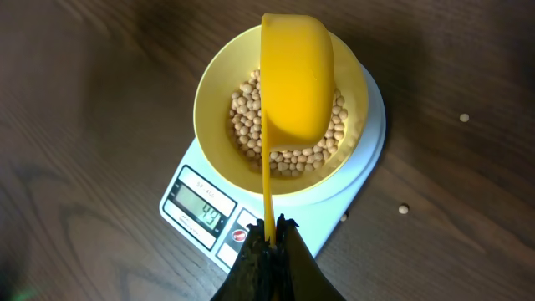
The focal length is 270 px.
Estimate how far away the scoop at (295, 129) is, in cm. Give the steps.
Real size ≈ 2.6 cm
Edge pixels: (263, 130), (326, 129)
Size in pixels = √((326 − 263)² + (130 − 129)²) = 63 px
Depth = focal length × real size ÷ size in pixels = 270 × 2.6 ÷ 63 = 11.1 cm
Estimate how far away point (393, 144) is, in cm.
23.0
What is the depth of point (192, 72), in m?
0.299
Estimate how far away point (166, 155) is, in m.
0.295
